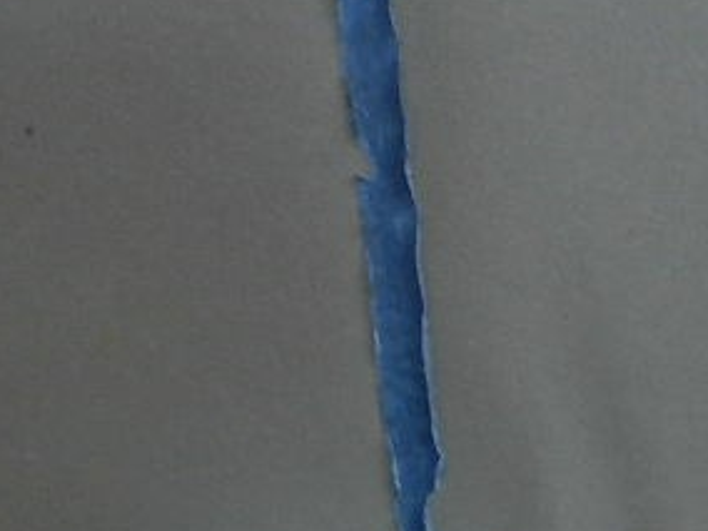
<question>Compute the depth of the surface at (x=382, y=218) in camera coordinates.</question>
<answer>19.6 cm</answer>
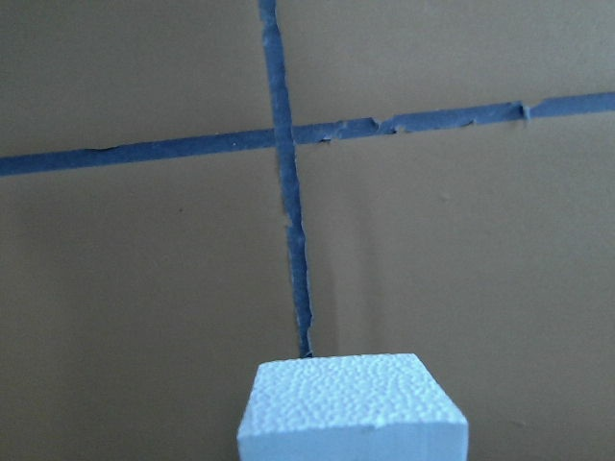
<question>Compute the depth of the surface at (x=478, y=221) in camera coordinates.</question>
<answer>23.4 cm</answer>
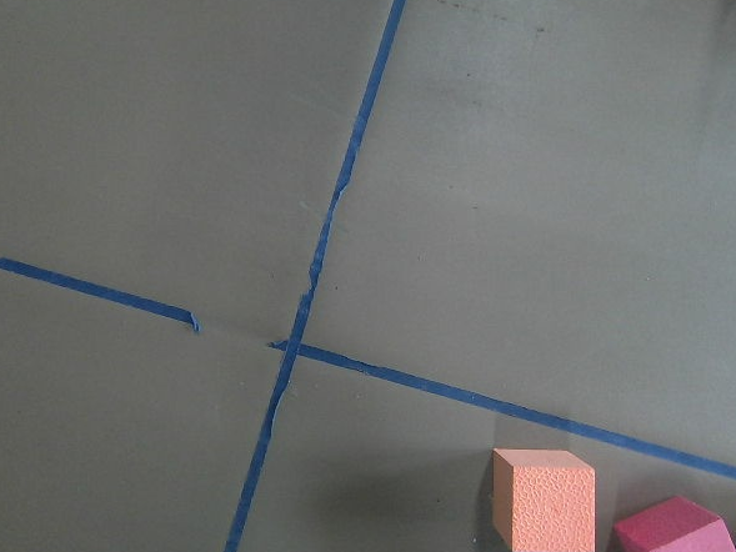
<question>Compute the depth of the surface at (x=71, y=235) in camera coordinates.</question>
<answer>48.2 cm</answer>
